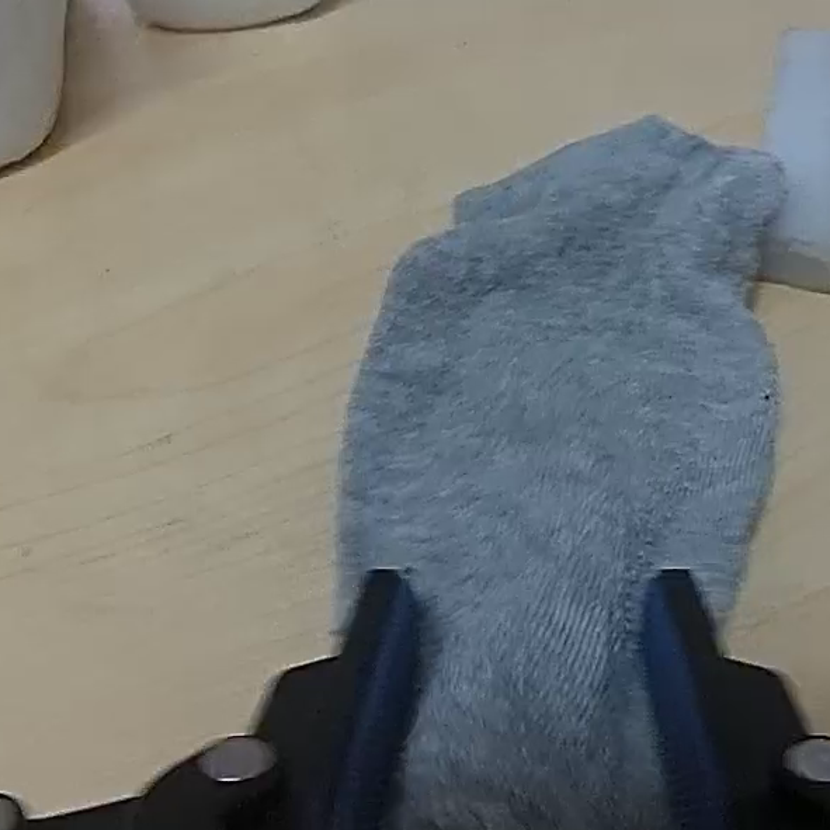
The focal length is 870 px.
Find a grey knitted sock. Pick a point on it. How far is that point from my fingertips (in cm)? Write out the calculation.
Where the fingertips would meet: pixel (525, 599), depth ≈ 13.1 cm
Grey knitted sock: pixel (562, 406), depth ≈ 14.3 cm
Ahead = object depth - fingertip depth = 14.3 - 13.1 = 1.2 cm
Right of the fingertips ≈ 0.6 cm
Down from the fingertips ≈ -2.9 cm
Distance = √(ahead² + right² + down²) = √(1.2² + 0.6² + (-2.9)²) = 3.2 cm
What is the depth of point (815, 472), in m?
0.15
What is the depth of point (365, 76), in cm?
23.4
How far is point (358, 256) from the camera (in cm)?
18.3
